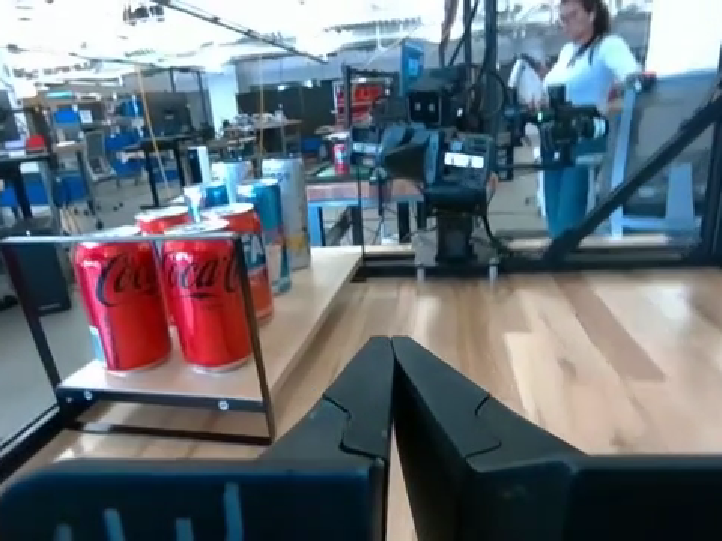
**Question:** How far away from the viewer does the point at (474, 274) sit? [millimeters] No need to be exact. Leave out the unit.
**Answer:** 756

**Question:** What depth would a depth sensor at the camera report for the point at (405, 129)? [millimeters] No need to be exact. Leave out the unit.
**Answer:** 570

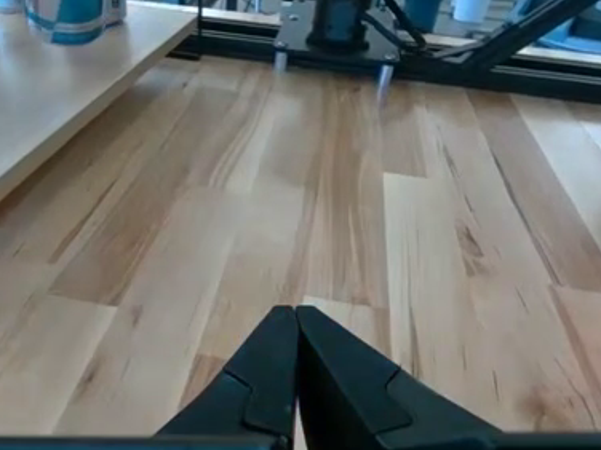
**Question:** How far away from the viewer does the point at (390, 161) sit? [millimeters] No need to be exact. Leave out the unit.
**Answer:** 404

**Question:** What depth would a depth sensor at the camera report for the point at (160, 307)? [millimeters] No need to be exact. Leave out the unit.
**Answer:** 250

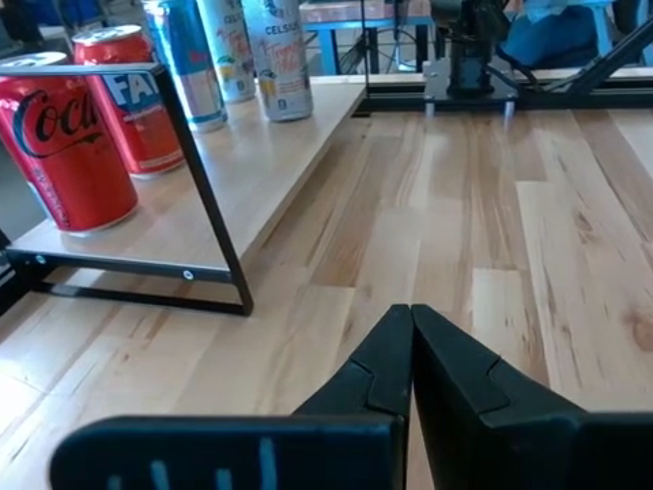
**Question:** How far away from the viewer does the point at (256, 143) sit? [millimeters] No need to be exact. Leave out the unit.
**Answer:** 480

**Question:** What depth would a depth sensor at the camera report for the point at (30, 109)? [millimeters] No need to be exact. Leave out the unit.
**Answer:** 308

